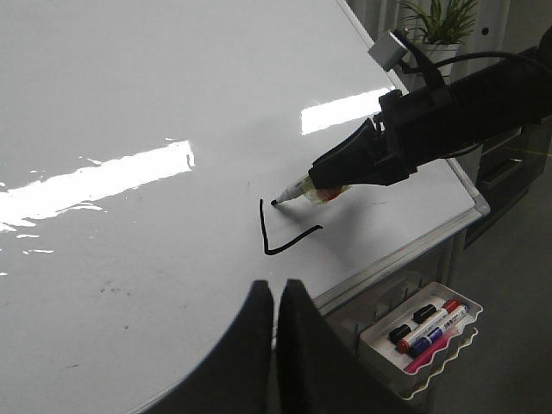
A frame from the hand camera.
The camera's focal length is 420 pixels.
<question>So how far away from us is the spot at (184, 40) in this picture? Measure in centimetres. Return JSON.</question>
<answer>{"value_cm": 48.6}</answer>
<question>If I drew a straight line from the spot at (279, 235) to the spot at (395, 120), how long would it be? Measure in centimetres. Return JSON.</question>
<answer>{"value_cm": 15.8}</answer>
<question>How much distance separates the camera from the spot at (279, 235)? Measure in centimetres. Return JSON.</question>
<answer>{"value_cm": 42.6}</answer>
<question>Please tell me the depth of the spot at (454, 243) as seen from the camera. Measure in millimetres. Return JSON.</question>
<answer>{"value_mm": 680}</answer>
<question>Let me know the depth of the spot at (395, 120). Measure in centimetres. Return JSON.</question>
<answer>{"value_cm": 35.5}</answer>
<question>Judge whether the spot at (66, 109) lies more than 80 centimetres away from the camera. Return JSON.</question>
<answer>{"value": false}</answer>
